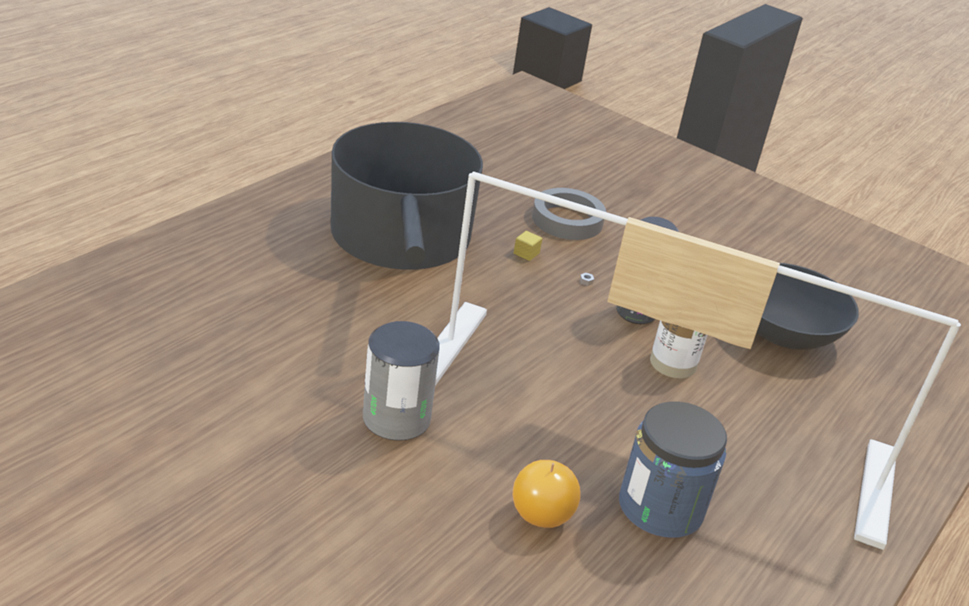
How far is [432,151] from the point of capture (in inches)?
59.26

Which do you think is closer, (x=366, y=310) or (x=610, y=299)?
(x=610, y=299)

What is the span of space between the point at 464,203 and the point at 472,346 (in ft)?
0.677

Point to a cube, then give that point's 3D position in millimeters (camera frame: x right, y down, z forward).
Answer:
(528, 245), at (59, -77, 1440)

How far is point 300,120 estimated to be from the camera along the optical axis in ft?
10.207

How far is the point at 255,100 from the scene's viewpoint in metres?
3.178

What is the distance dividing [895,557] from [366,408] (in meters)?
0.567

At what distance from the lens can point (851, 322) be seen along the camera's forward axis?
1.347 meters

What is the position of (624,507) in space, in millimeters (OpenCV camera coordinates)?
(142, 208, 1083)

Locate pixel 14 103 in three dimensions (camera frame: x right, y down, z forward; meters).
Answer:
(-1.314, -0.557, 2.981)

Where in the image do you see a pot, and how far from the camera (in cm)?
(402, 170), 152.9 cm

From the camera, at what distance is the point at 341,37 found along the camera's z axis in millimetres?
3636

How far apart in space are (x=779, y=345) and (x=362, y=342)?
520 millimetres

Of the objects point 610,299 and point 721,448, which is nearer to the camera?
point 721,448

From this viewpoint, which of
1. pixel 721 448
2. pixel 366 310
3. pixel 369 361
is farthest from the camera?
pixel 366 310

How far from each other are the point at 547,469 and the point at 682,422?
0.459 feet

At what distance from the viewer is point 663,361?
4.194ft

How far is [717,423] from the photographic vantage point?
1.051 meters

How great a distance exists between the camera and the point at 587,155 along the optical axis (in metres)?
1.726
